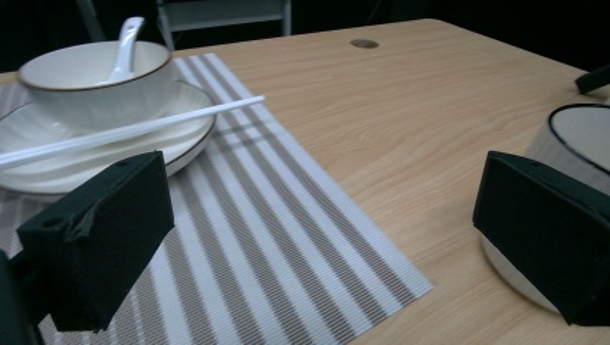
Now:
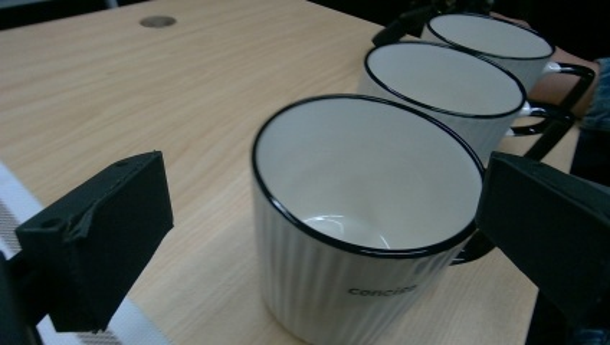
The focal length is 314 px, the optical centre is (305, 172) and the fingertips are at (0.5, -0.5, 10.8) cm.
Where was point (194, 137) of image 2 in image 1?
[408, 133]
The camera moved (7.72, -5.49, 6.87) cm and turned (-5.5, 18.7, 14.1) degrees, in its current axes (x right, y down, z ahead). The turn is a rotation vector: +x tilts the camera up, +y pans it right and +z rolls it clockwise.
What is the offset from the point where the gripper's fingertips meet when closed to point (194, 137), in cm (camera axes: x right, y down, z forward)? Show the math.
Match in image 1: (408, 133)
Lens distortion: small
With the camera's turn undone = (408, 133) rotated by (5.5, -18.7, -14.1) degrees = (288, 93)
Shift in x = 288 − 194 = 94 px
Pixels from centre = 288 − 305 = -17 px
Depth = (focal length × move right − pixels from centre × move ahead) / shift = (314 × 7.72 − (-17) × 6.87) / 94 = (2424.08 − (-116.79)) / 94 = 2540.87 / 94 = 27.0 cm
Right of the camera = (x − centre x) × depth / focal length = (194 − 305) × 27.0 / 314 = -9.5 cm
Down from the camera = (y − centre y) × depth / focal length = (137 − 172) × 27.0 / 314 = -3.0 cm
Offset = (right, down, depth) − fingertips = (-9.5, -3.0, 27.0) − (0.5, -0.5, 10.8) = (-10.0, -2.5, 16.2) cm
Is that point where the fingertips would close? no
